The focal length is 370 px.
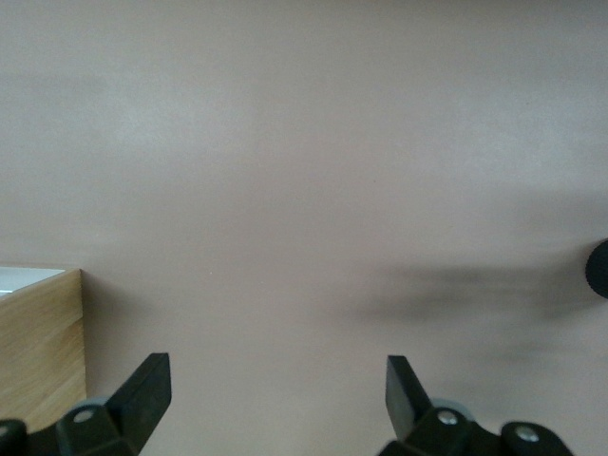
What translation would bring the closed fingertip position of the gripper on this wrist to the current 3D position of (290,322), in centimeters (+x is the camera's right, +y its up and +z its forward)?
(-1.3, -7.4, 36.4)

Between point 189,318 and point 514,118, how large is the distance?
525mm

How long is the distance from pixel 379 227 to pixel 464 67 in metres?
0.234

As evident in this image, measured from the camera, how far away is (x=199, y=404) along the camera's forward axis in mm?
550

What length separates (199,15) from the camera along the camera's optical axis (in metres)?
0.466

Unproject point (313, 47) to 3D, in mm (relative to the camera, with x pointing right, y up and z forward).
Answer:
(10, 235, 471)

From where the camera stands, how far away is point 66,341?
1.627ft

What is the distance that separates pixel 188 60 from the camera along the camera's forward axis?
0.474m

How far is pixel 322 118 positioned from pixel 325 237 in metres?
0.159

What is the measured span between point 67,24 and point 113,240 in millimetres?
285

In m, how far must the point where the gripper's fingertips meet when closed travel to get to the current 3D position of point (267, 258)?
0.353

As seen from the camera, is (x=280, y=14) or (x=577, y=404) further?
(x=577, y=404)

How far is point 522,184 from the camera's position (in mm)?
496

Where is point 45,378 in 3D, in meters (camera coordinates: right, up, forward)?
(-0.331, -0.188, 0.460)

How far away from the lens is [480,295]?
0.519 m

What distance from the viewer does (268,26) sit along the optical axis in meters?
0.467

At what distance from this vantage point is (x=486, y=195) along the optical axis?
1.633 ft

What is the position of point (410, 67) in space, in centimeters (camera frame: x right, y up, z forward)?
(13.5, 21.0, 47.4)

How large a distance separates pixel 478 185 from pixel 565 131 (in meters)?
0.133

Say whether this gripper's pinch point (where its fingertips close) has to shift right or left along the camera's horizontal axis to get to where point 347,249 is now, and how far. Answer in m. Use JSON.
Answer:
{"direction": "right", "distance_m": 0.067}

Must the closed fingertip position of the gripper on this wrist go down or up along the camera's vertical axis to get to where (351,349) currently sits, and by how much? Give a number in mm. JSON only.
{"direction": "down", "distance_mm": 114}

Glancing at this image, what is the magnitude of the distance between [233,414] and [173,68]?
0.499m

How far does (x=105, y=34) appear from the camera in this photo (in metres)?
0.470

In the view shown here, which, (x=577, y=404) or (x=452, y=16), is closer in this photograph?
(x=452, y=16)
